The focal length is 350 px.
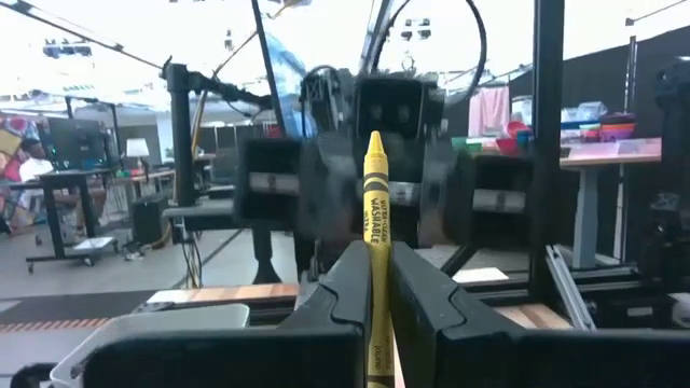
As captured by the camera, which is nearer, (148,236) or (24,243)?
(148,236)

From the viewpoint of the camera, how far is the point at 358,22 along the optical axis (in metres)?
3.747

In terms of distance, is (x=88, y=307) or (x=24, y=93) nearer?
(x=88, y=307)

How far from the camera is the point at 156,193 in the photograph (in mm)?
4308

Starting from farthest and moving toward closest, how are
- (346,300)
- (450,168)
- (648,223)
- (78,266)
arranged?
(78,266) > (648,223) > (450,168) > (346,300)

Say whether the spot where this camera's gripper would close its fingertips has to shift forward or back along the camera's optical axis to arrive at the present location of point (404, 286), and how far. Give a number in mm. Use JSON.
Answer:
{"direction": "back", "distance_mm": 32}

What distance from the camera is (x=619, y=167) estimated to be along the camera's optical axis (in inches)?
87.61

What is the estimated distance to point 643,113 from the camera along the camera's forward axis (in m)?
1.977

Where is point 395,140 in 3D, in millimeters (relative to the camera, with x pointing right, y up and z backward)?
(31, 38, -232)

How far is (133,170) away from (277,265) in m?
2.508

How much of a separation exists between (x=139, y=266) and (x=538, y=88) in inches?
146.91

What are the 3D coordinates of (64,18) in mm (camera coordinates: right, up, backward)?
(-2494, 1567, -3036)

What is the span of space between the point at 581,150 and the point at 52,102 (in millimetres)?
5641

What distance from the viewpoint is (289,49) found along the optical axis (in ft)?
3.670

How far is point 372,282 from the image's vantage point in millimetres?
89

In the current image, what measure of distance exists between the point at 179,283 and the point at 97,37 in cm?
254.5

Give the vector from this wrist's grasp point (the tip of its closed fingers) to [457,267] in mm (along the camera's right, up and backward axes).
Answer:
(179, -103, -494)

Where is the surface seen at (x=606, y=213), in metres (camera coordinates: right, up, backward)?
(1.700, -0.110, -2.274)

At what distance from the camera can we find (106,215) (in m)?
4.267

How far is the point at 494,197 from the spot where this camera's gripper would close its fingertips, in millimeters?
131

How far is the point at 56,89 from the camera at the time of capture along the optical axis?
4312mm

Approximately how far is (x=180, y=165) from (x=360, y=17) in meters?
3.375

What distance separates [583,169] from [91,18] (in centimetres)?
422.8

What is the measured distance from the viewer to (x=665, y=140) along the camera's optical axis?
616 millimetres

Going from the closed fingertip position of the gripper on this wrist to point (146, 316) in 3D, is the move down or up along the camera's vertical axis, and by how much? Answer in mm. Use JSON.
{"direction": "down", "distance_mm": 150}

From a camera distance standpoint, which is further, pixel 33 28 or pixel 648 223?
pixel 33 28

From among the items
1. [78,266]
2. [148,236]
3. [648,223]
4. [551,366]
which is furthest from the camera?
[148,236]
